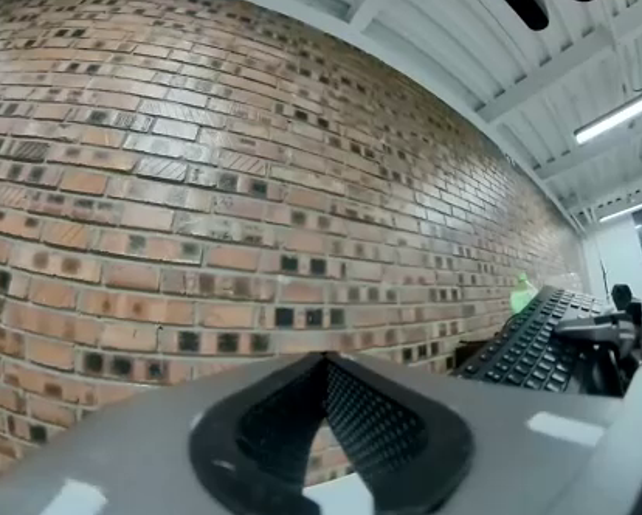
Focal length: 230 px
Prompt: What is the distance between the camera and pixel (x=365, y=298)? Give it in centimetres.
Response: 63.0

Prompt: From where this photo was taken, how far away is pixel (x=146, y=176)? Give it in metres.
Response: 0.432

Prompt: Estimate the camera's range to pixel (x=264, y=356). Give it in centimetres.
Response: 48.0

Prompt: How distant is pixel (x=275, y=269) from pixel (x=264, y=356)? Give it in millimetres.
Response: 194

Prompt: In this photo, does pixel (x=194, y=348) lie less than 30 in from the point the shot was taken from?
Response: Yes

